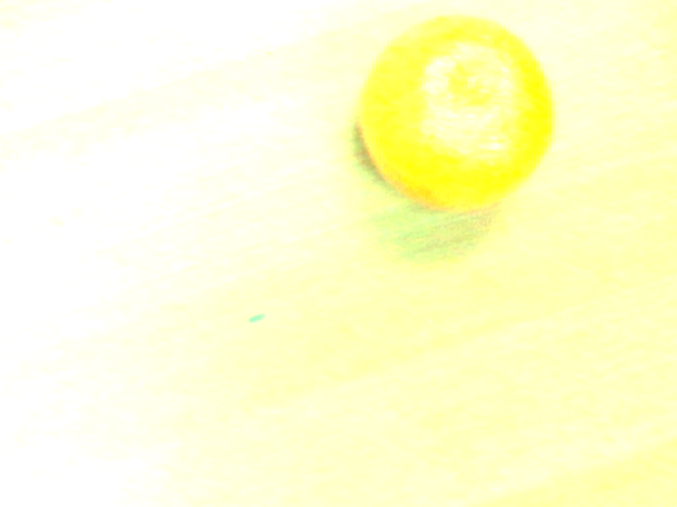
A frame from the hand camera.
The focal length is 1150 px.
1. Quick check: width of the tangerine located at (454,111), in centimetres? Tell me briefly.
It's about 5.1 cm across.
